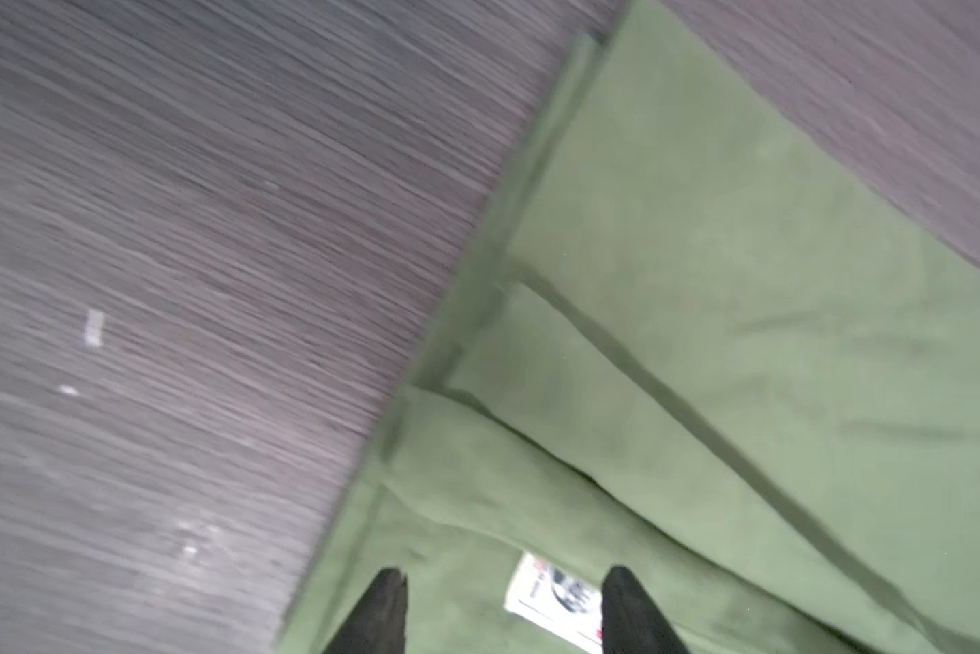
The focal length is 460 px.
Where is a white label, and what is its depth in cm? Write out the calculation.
Pixel: (552, 599)
Edges: (548, 631), (575, 578)
Apparent size = √((575 − 548)² + (631 − 578)²) = 59 px
Actual size ≈ 1.9 cm
Depth = focal length × actual size ÷ apparent size = 460 × 1.9 ÷ 59 = 14.8 cm
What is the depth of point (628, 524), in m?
0.157
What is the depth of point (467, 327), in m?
0.150
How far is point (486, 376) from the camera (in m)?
0.151
